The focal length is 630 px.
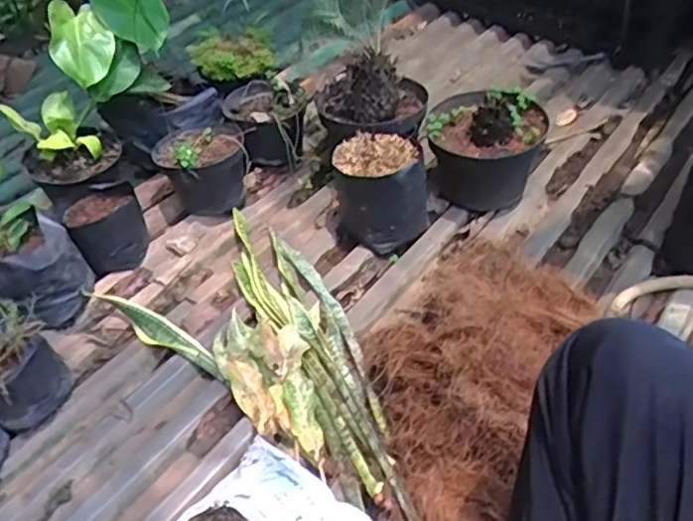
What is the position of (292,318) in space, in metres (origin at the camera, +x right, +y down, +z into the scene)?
(-0.082, 0.088, 0.958)

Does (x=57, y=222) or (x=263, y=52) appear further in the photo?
(x=263, y=52)

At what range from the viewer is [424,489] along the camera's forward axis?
0.72 m

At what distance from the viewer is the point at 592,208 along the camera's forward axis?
116.5 centimetres

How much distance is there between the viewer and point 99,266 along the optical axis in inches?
41.98

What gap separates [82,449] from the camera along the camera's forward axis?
0.85 meters

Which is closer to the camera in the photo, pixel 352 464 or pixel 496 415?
pixel 496 415

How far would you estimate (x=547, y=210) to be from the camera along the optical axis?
3.917ft

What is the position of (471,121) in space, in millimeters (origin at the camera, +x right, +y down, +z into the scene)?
(223, -248, 1127)

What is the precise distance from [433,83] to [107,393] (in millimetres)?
1145

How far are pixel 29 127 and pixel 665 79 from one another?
4.532ft

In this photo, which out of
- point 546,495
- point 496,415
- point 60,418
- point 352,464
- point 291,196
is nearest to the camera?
point 546,495

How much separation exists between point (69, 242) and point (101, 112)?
352 mm

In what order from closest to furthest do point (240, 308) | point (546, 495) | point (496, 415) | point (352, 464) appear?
point (546, 495)
point (496, 415)
point (352, 464)
point (240, 308)

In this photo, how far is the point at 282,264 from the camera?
1053mm

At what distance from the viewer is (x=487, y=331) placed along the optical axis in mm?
702

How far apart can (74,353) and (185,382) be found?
0.19 m

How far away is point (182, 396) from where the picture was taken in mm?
918

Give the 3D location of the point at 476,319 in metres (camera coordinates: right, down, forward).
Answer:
(0.150, 0.068, 0.727)

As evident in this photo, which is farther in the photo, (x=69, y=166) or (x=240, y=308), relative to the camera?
(x=69, y=166)

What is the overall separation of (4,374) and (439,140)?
771mm

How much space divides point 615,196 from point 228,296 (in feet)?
2.44

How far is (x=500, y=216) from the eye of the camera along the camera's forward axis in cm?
115.5
